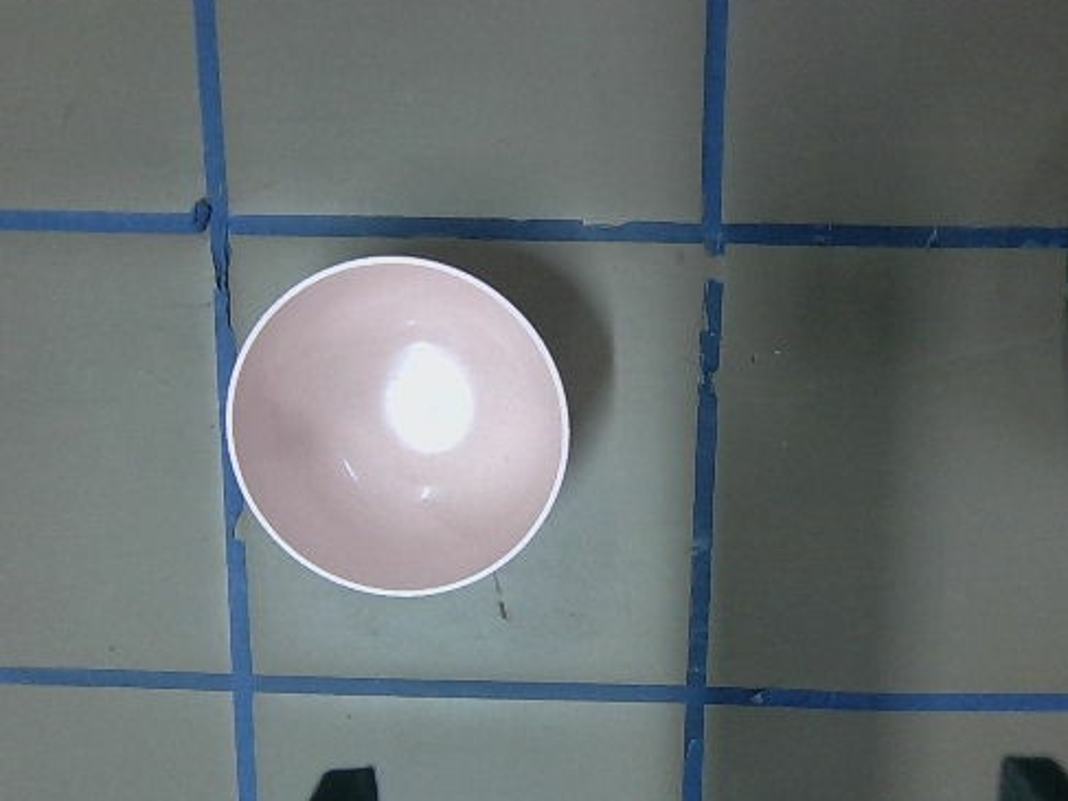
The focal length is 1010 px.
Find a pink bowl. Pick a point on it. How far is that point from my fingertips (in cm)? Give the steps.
Where the fingertips would meet: at (680, 791), depth ≈ 16.0 cm
Pink bowl: at (400, 407), depth ≈ 51.2 cm
Forward = object depth - fingertip depth = 51.2 - 16.0 = 35.2 cm
Right of the fingertips ≈ -11.6 cm
Down from the fingertips ≈ -6.6 cm
Total distance = √(forward² + right² + down²) = √(35.2² + (-11.6)² + (-6.6)²) = 37.6 cm
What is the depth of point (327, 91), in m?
0.493
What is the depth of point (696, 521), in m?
0.521
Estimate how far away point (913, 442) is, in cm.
51.2
